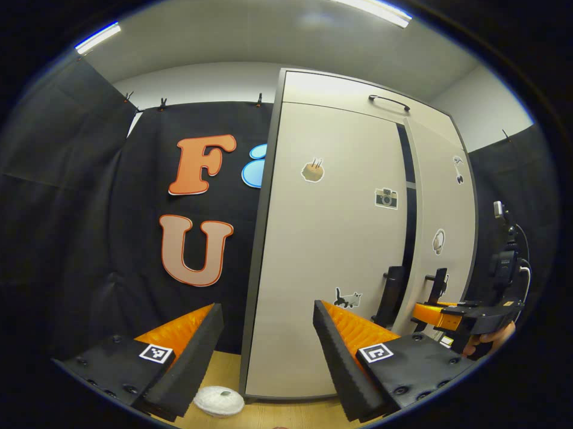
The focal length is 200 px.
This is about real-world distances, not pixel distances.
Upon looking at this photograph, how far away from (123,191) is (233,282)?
2.105ft

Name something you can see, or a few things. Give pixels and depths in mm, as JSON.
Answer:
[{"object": "black handle", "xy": [389, 101], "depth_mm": 363}]

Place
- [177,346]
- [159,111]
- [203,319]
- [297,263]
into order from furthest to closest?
[159,111], [297,263], [203,319], [177,346]

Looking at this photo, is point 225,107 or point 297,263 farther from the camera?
point 225,107

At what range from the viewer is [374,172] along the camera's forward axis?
0.325m

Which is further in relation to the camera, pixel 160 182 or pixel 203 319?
pixel 160 182

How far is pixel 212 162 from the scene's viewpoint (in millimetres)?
728

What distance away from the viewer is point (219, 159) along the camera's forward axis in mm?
735

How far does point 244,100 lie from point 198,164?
0.530m

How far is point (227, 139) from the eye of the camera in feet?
2.483

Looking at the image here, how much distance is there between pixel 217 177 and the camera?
723 millimetres

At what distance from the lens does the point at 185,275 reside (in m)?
0.668

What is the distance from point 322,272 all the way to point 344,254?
0.165ft

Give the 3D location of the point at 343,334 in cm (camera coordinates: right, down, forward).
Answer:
(3.6, 8.0, 8.9)

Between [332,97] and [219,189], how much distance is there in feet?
1.824

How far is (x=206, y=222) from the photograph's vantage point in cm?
69.4

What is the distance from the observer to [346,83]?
0.368 meters

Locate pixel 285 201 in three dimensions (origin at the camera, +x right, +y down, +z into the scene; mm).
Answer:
(-2, -24, 308)
